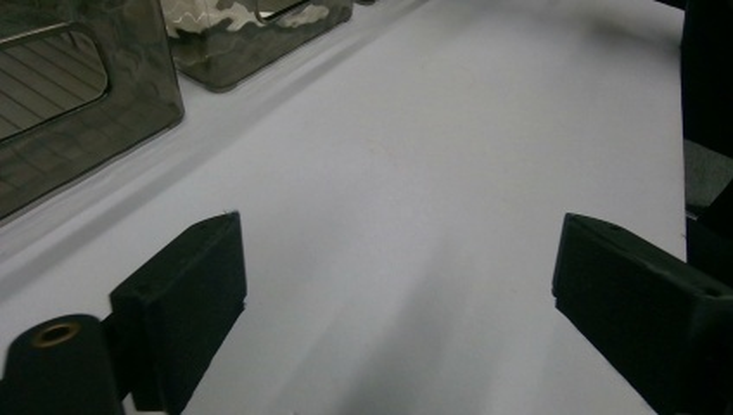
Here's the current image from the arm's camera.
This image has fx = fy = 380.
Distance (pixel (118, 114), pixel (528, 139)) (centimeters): 22.9
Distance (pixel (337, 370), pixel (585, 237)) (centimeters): 9.4
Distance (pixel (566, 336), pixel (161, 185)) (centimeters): 19.2
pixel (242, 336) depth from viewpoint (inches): 5.4
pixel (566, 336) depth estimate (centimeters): 15.7
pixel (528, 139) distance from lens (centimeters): 24.3
